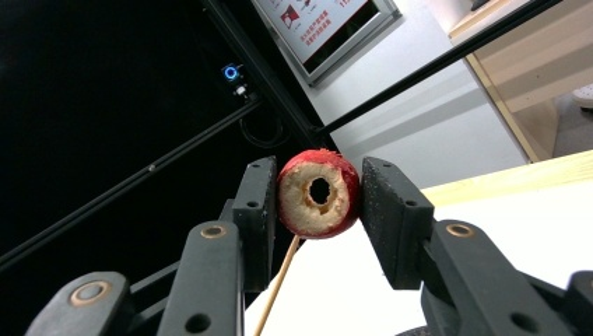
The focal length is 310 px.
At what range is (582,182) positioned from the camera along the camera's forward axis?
0.972ft

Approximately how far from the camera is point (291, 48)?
1.75 metres

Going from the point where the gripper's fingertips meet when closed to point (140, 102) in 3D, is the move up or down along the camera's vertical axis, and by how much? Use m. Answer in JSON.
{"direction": "up", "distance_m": 0.284}

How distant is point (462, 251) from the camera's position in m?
0.06

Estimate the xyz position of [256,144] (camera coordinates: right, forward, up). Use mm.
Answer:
(-201, 1567, 116)

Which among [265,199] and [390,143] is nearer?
[265,199]

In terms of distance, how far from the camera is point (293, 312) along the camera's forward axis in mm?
435

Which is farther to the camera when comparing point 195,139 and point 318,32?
point 318,32

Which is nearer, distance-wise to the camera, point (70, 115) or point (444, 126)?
point (70, 115)

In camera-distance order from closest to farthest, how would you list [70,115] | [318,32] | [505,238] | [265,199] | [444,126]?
[265,199]
[505,238]
[70,115]
[444,126]
[318,32]

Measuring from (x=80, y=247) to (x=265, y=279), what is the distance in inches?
50.73

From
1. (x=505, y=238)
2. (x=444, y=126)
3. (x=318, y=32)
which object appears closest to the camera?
(x=505, y=238)

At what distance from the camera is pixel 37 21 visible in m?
1.16

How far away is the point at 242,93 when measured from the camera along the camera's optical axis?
159.9cm

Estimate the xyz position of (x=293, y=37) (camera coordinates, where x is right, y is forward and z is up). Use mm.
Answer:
(-15, 1714, 737)

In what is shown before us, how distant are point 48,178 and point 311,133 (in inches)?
44.38

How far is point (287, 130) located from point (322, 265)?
3.980 ft

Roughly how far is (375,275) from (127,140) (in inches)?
47.07

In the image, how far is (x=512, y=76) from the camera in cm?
123.5

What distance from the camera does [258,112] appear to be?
160.6cm

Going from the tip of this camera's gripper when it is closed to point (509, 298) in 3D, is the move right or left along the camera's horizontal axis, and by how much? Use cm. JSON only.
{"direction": "right", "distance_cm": 2.6}

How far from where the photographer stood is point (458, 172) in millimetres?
1540

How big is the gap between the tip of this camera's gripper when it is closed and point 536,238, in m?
0.27

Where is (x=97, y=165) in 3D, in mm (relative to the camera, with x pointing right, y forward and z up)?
(-770, 1171, 6)

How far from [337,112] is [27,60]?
4.648ft

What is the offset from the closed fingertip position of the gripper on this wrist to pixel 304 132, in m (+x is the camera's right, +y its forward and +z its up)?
(0.036, 1.477, 0.190)

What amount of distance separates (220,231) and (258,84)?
1562mm
